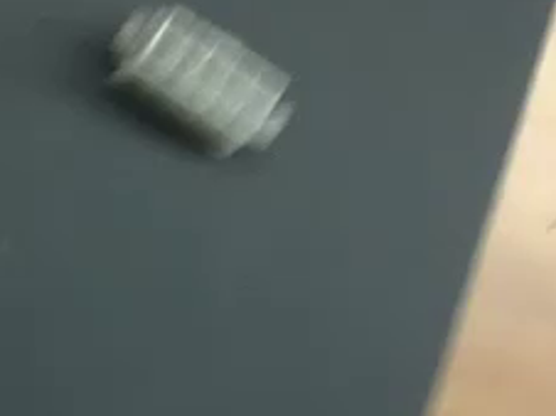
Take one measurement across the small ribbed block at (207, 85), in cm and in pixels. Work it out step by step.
True size ≈ 3.3 cm
Edges: (121, 23), (277, 135)
Size in the image = √((277 − 121)² + (135 − 23)²) = 192 px
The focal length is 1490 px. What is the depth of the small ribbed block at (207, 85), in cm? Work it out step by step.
Distance from the camera = focal length × true size / size in the image = 1490 × 3.3 / 192 = 25.6 cm
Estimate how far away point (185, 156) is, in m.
0.26
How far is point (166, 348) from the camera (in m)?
0.26
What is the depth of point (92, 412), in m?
0.26
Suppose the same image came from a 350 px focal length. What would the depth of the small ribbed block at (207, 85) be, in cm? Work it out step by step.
Distance from the camera = focal length × true size / size in the image = 350 × 3.3 / 192 = 6.0 cm
